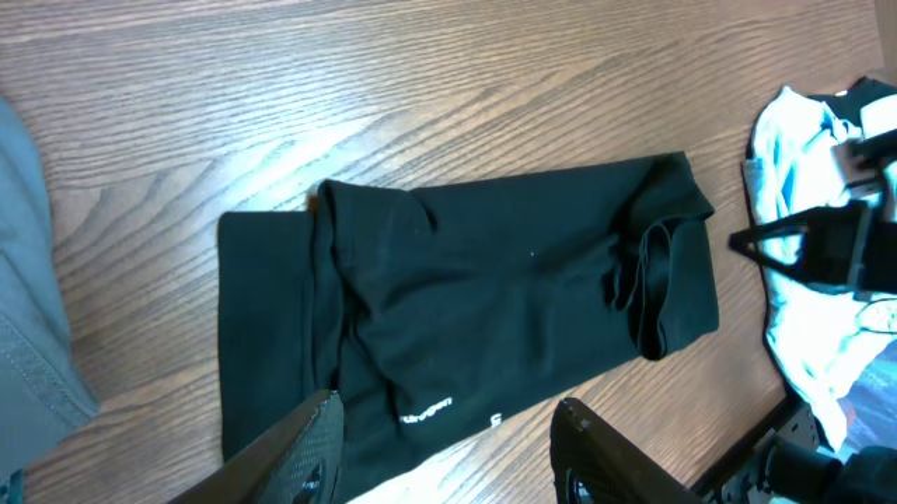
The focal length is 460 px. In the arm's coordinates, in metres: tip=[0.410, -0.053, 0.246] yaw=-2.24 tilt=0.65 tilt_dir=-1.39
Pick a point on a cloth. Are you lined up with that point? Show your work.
Cloth: at (446, 300)
Where the gripper would land if it went straight down: (286, 306)
Error right in the image: about 0.115 m
Error up in the image: about 0.003 m
Image right, in the arm's axes = (cos(yaw), sin(yaw)) = (cos(-2.24), sin(-2.24)) = (-0.620, -0.784)
Image up, in the arm's axes = (-sin(yaw), cos(yaw)) = (0.784, -0.620)
Move = error right * image right + error up * image up = 0.115 * (-0.620, -0.784) + 0.003 * (0.784, -0.620) = (-0.069, -0.092) m
Target = tip + move = (0.410, -0.053) + (-0.069, -0.092) = (0.341, -0.145) m
Distance to move = sqrt((-0.069)^2 + (-0.092)^2) = 0.115 m
Lined up (within 0.02 m)? 0.115 >= 0.02, so no
